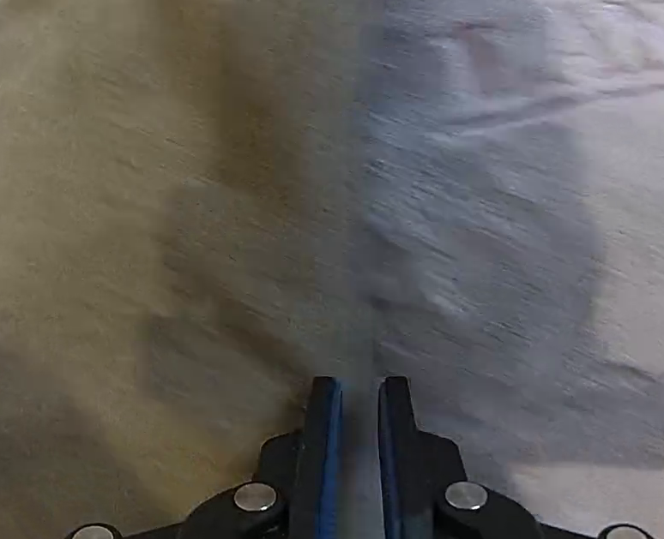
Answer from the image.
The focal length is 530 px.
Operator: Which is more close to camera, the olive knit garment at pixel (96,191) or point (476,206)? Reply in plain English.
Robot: Point (476,206) is nearer the lens.
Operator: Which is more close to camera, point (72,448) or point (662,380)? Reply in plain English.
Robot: Point (662,380) is nearer the lens.
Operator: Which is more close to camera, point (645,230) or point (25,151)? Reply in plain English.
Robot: Point (645,230) is nearer the lens.
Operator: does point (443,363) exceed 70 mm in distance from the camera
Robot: yes
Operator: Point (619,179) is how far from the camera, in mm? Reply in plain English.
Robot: Somewhere near 121 mm.
